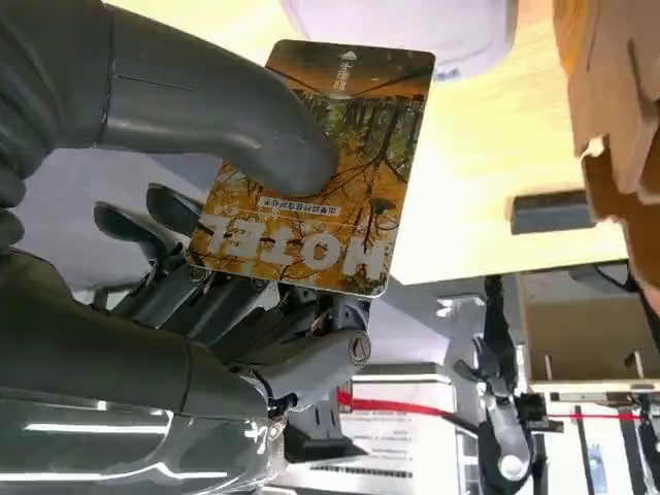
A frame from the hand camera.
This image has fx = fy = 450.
What's the camera's distance to point (629, 283), in millimeters? -> 1032 mm
What's the camera's distance to point (646, 205), in millimeters? -> 139 mm
What's the camera's distance to point (635, 47), in millimeters? -> 105 mm
What's the camera's distance to point (646, 212), in millimeters? -> 138 mm
What's the camera's distance to point (310, 428), in millimeters? -> 1265 mm
What's the camera's distance to point (632, 188), in millimeters? -> 116 mm
